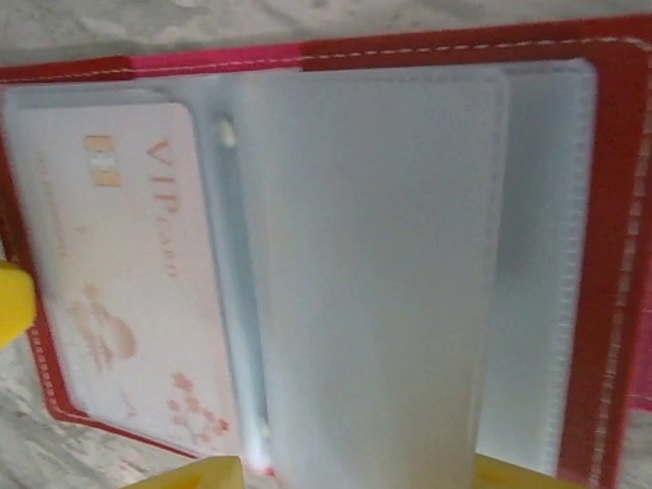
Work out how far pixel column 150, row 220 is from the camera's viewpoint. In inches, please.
Around 4.9 inches
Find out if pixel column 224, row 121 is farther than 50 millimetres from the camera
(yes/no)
Yes
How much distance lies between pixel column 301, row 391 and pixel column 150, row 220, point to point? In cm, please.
Around 5.2 centimetres
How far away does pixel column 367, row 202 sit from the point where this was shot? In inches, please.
Around 3.8 inches
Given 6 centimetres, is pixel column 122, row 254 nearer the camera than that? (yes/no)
No
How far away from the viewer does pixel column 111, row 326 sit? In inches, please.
Around 5.6 inches
